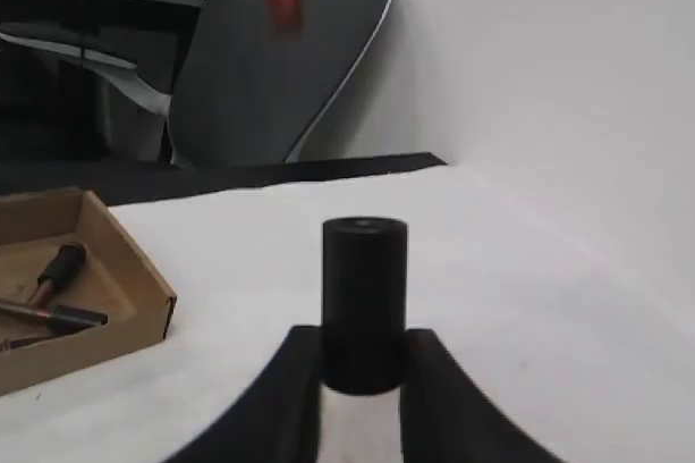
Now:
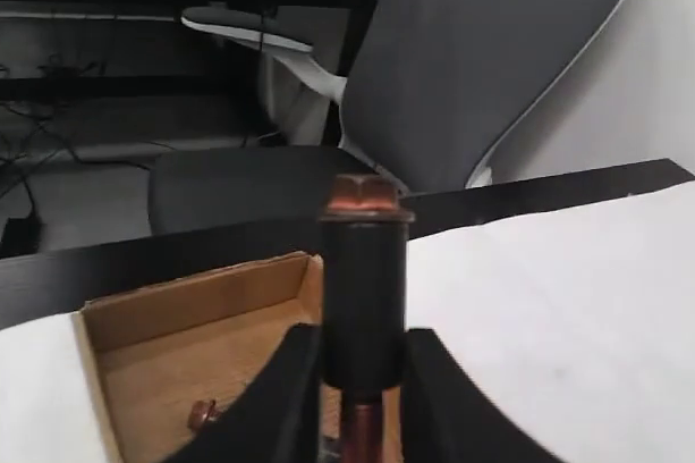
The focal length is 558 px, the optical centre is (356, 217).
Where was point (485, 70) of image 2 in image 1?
[286, 82]
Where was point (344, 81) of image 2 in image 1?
[170, 96]
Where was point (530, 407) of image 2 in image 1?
[269, 300]
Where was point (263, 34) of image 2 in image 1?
[84, 50]
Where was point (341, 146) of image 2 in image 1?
[173, 162]
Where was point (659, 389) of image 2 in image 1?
hidden
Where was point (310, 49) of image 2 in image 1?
[134, 66]
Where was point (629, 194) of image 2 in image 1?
[389, 172]
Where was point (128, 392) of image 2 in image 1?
out of view
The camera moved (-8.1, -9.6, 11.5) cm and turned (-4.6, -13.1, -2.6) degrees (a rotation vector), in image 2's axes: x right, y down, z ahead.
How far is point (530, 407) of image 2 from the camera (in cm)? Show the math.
In image 1: (269, 300)
Lens distortion: small
Without the rotation = (269, 300) rotated by (4.6, 13.1, 2.6) degrees = (395, 253)
Disparity in y = 253 - 407 = -154 px
Pixels from centre = 253 - 217 = 36 px
Depth = (focal length · move down - pixels from centre · move ahead) / disparity = (558 · (-9.6) - 36 · 11.5) / (-154) = (-5356.8 - 414) / (-154) = -5770.8 / (-154) = 37.5 cm
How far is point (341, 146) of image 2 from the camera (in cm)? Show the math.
In image 1: (173, 162)
Lens distortion: small
Without the rotation = (173, 162) rotated by (4.6, 13.1, 2.6) degrees = (309, 115)
Disparity in x = 309 - 341 = -32 px
Pixels from centre = 309 - 356 = -47 px
Depth = (focal length · move right - pixels from centre · move ahead) / disparity = (558 · (-8.1) - (-47) · 11.5) / (-32) = (-4519.8 - (-540.5)) / (-32) = -3979.3 / (-32) = 124.4 cm
